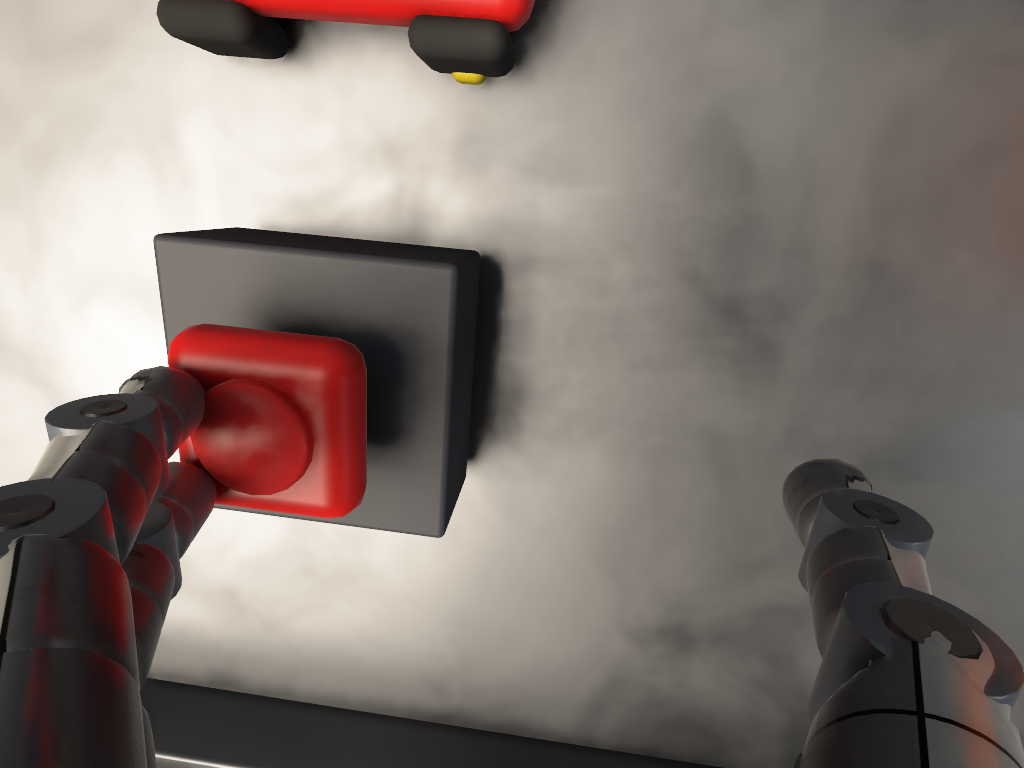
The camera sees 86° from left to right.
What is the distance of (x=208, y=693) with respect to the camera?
246 millimetres

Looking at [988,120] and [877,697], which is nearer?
[877,697]

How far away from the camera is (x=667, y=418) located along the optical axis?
0.187 metres

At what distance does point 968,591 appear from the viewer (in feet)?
0.643

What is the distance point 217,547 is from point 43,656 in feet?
0.649

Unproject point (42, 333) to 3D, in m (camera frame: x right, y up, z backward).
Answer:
(-0.171, 0.018, -0.200)

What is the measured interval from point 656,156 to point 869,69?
0.194 ft

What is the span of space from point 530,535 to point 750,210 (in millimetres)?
133

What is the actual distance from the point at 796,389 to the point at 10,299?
275 mm

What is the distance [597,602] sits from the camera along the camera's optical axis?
8.40 inches

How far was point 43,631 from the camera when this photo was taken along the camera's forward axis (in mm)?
49

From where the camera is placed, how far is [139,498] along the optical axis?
0.082m

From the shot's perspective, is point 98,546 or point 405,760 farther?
point 405,760

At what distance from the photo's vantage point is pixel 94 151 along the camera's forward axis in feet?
0.581

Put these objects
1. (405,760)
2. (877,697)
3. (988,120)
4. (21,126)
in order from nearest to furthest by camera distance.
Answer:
(877,697) < (988,120) < (21,126) < (405,760)

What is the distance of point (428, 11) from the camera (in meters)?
0.134

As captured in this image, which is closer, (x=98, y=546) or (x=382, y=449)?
(x=98, y=546)

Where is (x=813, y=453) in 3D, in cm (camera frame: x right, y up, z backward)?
(10.2, -2.3, -18.6)

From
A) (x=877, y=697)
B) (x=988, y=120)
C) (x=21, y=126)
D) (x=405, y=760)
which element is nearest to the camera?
(x=877, y=697)

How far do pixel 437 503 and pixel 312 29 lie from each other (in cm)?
14.2

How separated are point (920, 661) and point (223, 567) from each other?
0.236 meters

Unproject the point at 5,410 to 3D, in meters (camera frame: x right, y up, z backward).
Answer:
(-0.196, -0.010, -0.212)

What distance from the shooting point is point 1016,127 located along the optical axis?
15.0 cm
